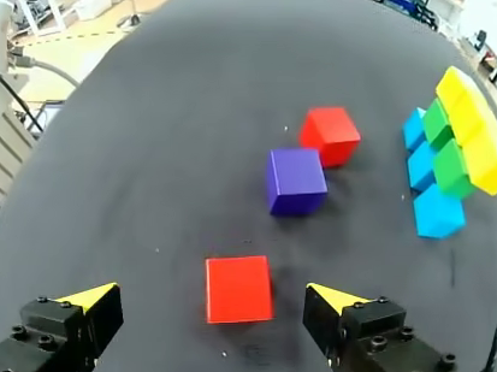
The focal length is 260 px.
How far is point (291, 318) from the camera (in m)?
0.129
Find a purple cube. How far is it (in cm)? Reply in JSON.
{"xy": [295, 173], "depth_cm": 13.6}
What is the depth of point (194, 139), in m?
0.185
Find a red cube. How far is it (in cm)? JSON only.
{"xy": [330, 131], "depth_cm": 15.0}
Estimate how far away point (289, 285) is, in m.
0.138
